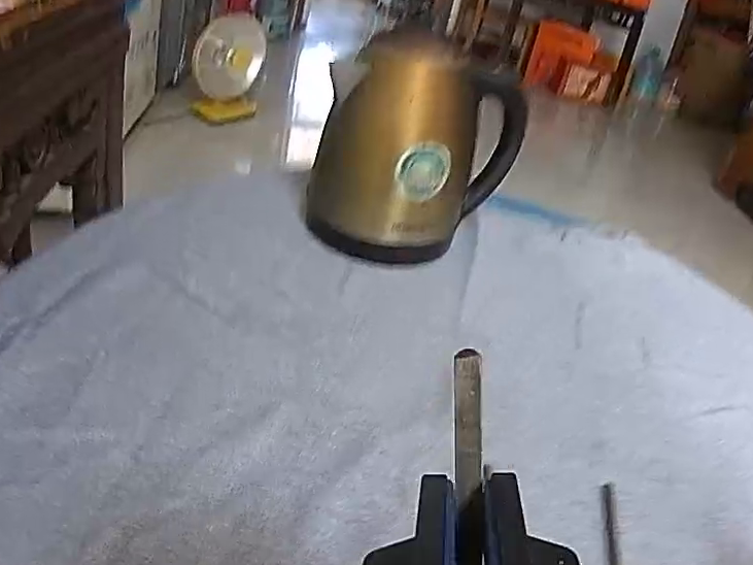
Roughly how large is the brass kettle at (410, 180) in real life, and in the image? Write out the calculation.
Actual span ≈ 21.3 cm
Edge pixels: (392, 263), (443, 41)
Apparent span = √((443 - 392)² + (263 - 41)²) = 228 px
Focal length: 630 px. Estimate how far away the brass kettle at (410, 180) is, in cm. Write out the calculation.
Distance = focal length × actual span / apparent span = 630 × 21.3 / 228 = 58.9 cm
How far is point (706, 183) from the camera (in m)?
3.26
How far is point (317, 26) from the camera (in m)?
3.87
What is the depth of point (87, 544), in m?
0.30
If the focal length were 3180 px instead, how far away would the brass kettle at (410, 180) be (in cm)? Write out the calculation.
Distance = focal length × actual span / apparent span = 3180 × 21.3 / 228 = 297.1 cm
